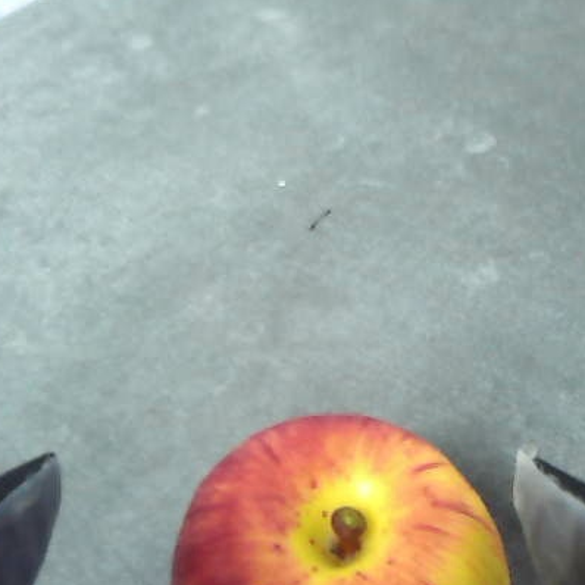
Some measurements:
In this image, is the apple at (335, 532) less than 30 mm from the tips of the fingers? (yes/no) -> Yes
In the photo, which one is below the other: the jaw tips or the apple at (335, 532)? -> The apple at (335, 532)
